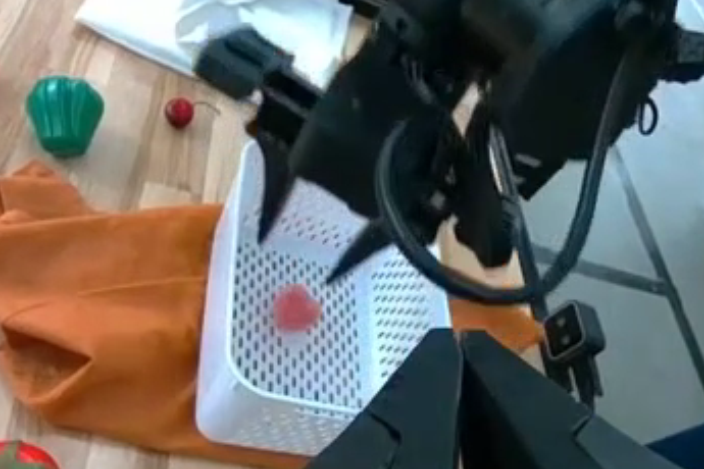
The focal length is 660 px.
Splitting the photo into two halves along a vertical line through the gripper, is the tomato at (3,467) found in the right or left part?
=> Left
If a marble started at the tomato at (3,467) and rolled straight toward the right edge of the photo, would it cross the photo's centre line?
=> Yes
